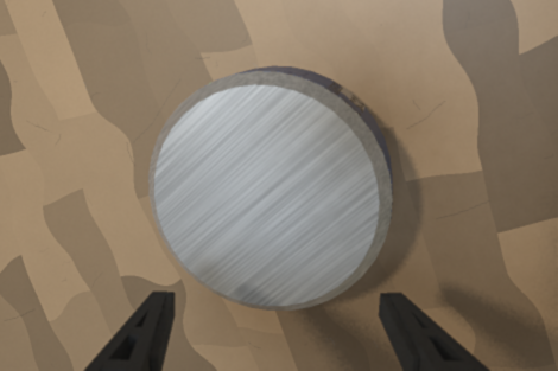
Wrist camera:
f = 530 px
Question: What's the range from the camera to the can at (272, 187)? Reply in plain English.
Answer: 174 mm.

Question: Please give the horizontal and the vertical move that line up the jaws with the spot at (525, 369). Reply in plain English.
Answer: Move the gripper 98 mm to the right and 52 mm down.

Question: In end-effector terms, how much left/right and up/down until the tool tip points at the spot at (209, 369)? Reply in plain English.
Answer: Go 25 mm to the left and 75 mm down.

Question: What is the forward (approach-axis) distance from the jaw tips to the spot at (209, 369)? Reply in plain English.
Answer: 74 mm or so.

